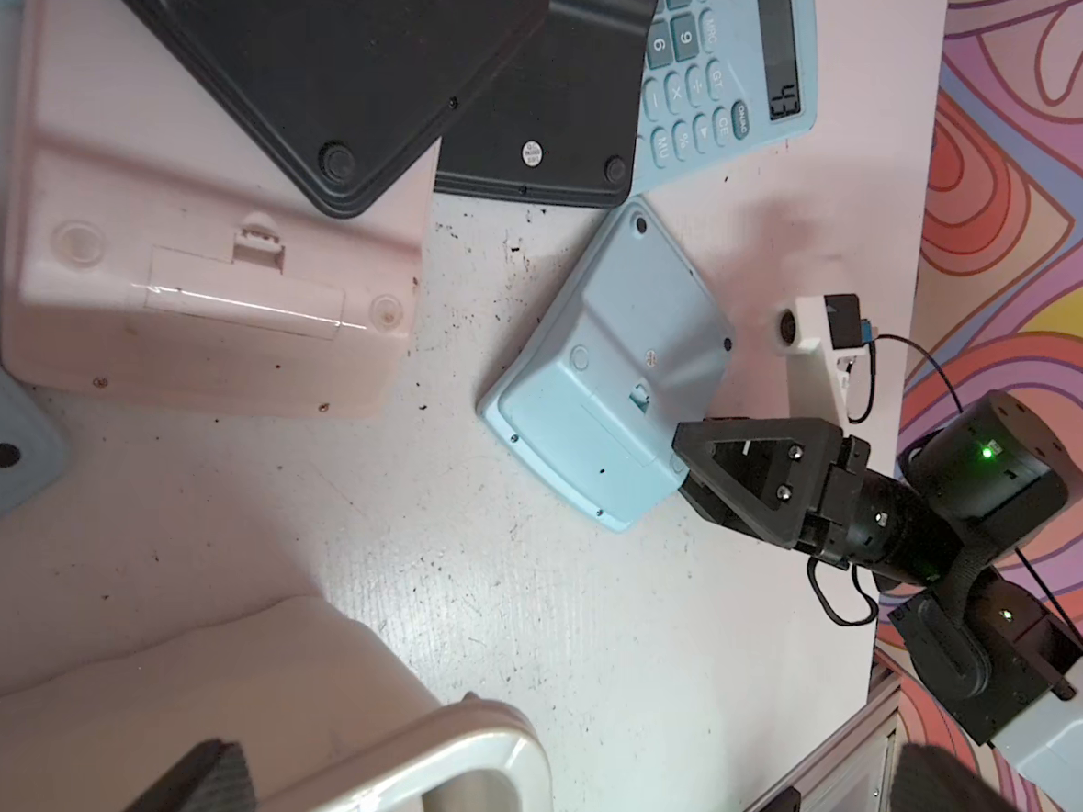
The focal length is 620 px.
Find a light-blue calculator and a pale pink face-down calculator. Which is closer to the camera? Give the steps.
Light-blue calculator: pixel (611, 368), depth ≈ 32.4 cm
Pale pink face-down calculator: pixel (194, 271), depth ≈ 18.8 cm
Depths: 18.8 < 32.4
Closer: pale pink face-down calculator
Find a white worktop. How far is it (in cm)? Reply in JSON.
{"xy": [479, 607], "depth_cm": 32.9}
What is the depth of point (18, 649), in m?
0.212
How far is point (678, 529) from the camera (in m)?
0.418
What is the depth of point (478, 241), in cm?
28.7
